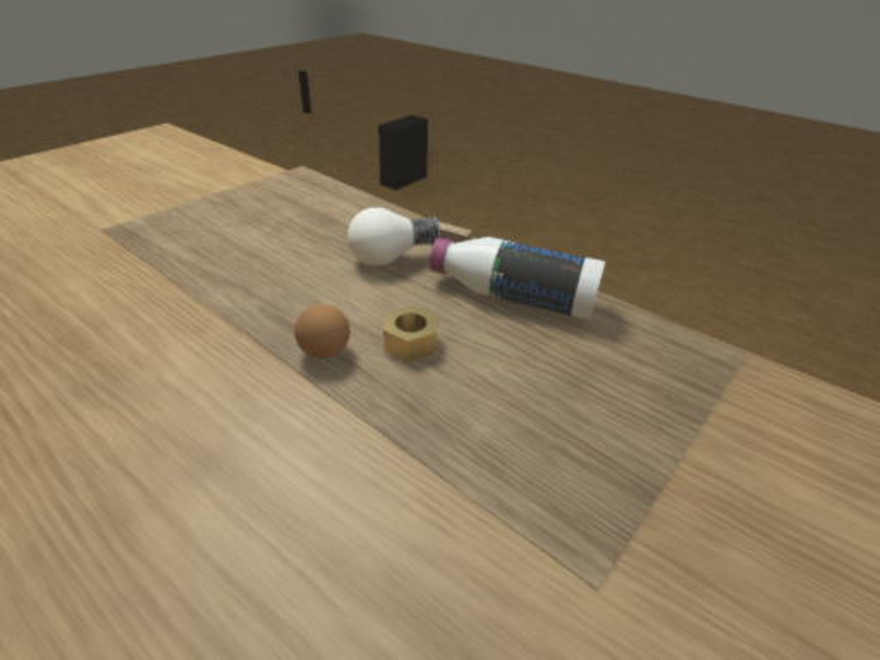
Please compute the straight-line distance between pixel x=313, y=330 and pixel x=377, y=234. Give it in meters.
0.133

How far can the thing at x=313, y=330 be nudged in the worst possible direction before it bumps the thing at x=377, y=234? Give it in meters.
0.092

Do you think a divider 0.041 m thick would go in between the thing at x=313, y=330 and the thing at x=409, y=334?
no

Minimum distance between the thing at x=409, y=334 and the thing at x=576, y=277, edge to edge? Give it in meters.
0.056

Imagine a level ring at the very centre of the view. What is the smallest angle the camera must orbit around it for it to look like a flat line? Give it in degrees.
37

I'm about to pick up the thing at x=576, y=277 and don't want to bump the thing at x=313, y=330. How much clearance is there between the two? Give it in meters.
0.102

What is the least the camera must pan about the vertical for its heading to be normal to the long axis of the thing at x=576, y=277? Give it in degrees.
21

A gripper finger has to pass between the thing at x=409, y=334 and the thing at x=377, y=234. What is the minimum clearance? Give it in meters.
0.080

